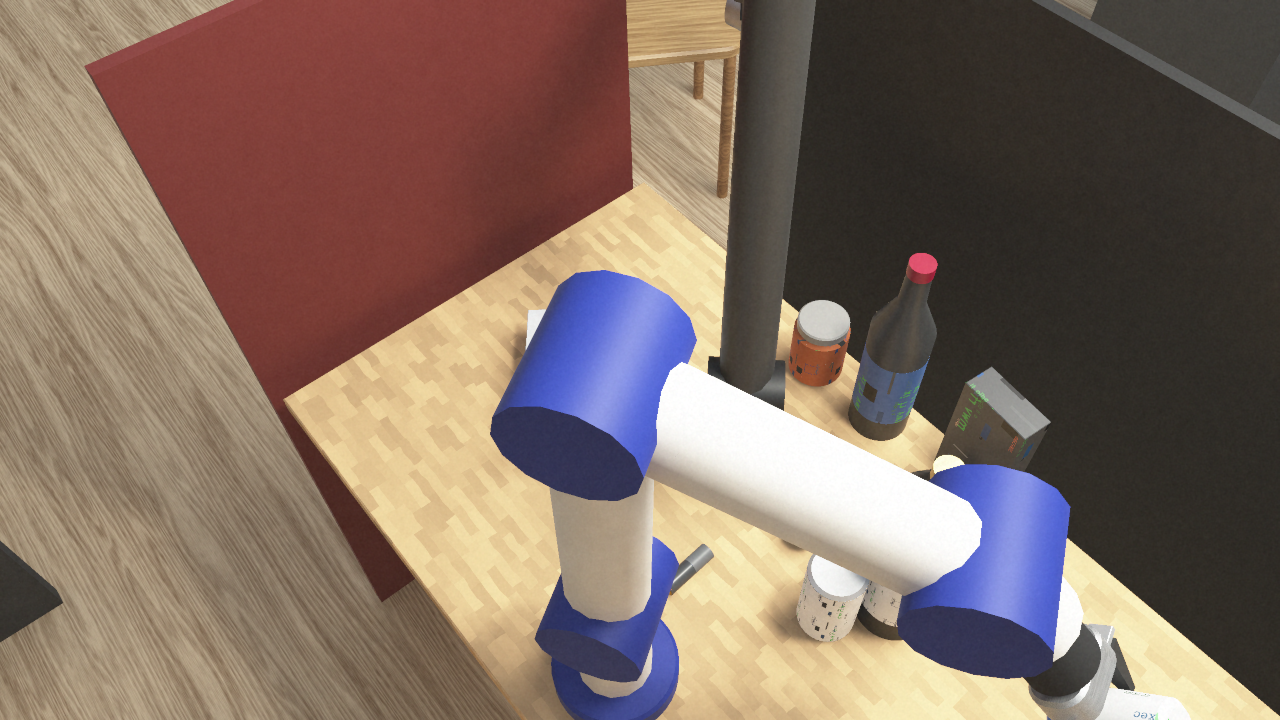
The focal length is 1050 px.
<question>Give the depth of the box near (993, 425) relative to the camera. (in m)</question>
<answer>The range from the camera to the box near (993, 425) is 1.174m.</answer>
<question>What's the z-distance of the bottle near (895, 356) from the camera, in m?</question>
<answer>Looking through the camera, the bottle near (895, 356) is about 1.198m away.</answer>
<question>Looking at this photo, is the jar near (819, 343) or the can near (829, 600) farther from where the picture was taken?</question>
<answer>Between the jar near (819, 343) and the can near (829, 600), the greater distance from the camera belongs to the jar.</answer>
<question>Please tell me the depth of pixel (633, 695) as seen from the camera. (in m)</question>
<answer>Judging by eye, pixel (633, 695) is 1.121m from the camera.</answer>
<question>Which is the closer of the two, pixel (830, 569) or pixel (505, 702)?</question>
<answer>Comparing pixel (830, 569) with pixel (505, 702), the nearer to the camera is pixel (830, 569).</answer>
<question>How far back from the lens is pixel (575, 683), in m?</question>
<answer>The camera sees pixel (575, 683) at a depth of 1.130m.</answer>
